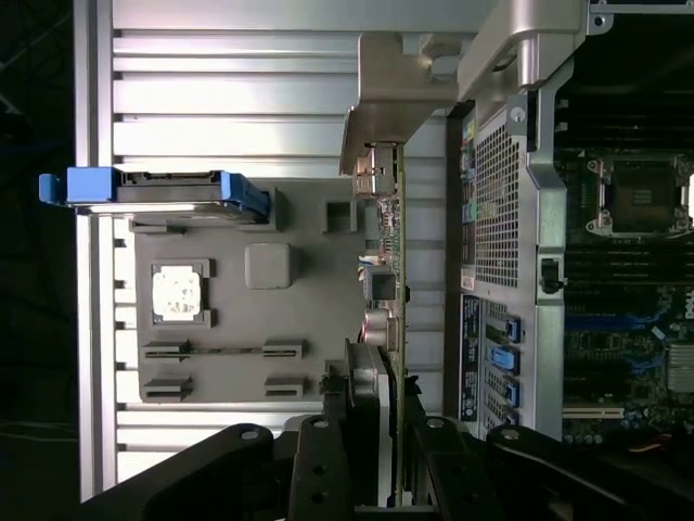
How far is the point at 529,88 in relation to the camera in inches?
9.95

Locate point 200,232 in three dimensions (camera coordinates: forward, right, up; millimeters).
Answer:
(404, -138, 31)

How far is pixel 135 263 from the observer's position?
0.404m

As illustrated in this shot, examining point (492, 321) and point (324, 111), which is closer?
point (492, 321)

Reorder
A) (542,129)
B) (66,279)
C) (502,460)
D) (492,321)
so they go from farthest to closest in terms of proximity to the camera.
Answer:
(66,279)
(492,321)
(542,129)
(502,460)

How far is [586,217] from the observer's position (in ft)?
1.277

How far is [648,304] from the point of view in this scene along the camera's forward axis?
15.42 inches

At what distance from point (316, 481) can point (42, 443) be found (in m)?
1.595

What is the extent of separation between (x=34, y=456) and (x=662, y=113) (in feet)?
5.564

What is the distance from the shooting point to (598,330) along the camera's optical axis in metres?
0.393

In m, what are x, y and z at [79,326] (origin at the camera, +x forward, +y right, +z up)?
(0.413, -0.260, -0.059)

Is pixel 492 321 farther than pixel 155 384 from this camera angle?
No

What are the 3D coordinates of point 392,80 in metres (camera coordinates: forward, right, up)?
(0.103, 0.011, 0.045)

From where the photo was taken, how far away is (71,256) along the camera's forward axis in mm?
1243

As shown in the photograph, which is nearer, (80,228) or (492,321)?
(492,321)

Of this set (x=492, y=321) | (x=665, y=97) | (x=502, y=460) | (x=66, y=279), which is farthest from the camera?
(x=66, y=279)

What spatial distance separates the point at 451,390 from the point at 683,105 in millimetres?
336

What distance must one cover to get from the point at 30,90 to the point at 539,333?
1.544 m

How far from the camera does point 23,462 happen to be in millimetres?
1292

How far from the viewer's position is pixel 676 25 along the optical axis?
0.838 ft

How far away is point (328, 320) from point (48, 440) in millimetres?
1336

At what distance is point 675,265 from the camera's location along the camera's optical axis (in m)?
0.389

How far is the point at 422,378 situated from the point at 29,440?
4.652 feet
